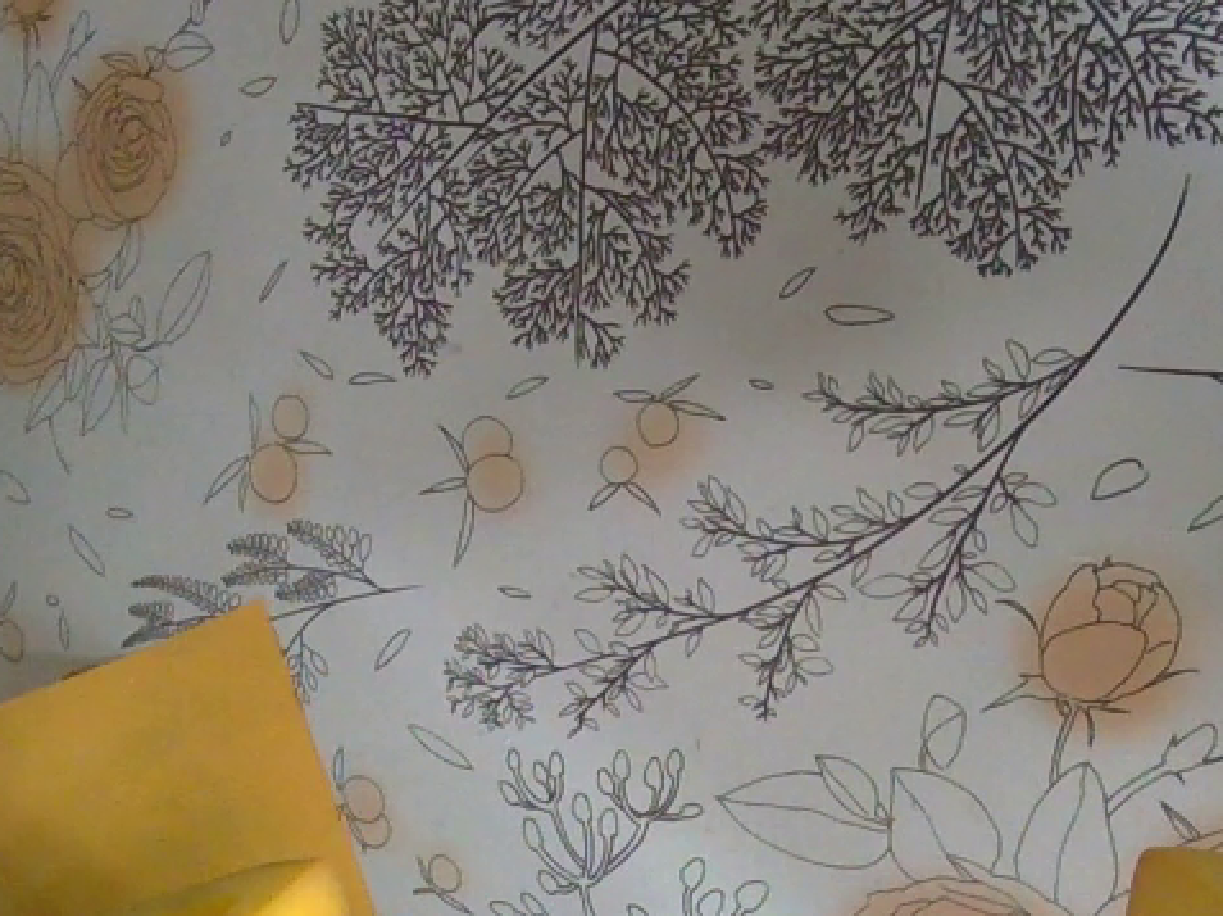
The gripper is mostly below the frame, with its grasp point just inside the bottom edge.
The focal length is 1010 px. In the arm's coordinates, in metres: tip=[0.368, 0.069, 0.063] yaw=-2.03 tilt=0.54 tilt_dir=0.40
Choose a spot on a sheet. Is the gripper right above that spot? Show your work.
Sheet: pixel (119, 740)
Where the gripper would land: (886, 747)
Offset right in the image ≈ -0.159 m
Offset up in the image ≈ -0.016 m
Image right, in the arm's axes = (cos(yaw), sin(yaw)) = (cos(-2.03), sin(-2.03)) = (-0.443, -0.896)
Image up, in the arm's axes = (-sin(yaw), cos(yaw)) = (0.896, -0.443)
Move = offset right × image right + offset up × image up = -0.159 × (-0.443, -0.896) + (-0.016) × (0.896, -0.443) = (0.056, 0.150) m
Target = tip + move = (0.368, 0.069) + (0.056, 0.150) = (0.424, 0.219) m
Distance to move = √(0.056² + 0.150²) = 0.160 m
Lined up (within 0.02 m)? 0.160 ≥ 0.02, so no
